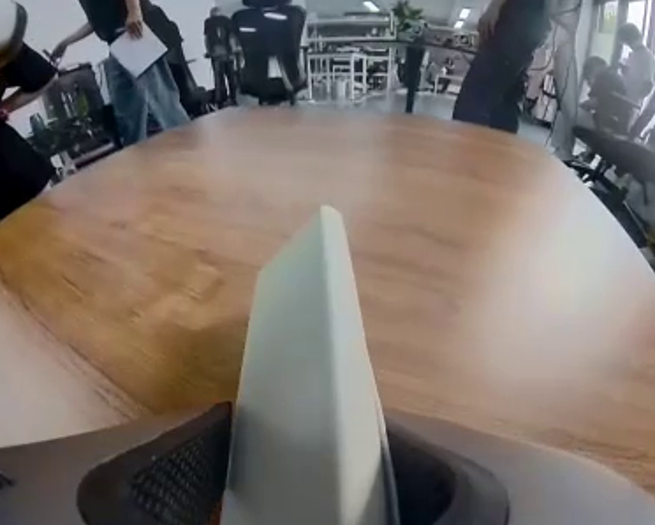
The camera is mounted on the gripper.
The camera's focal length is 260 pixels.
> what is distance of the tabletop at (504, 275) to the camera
202 millimetres
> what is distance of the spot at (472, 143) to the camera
509 millimetres
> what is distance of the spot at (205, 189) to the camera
312 millimetres
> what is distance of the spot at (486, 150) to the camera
481 millimetres
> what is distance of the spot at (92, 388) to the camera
112 millimetres
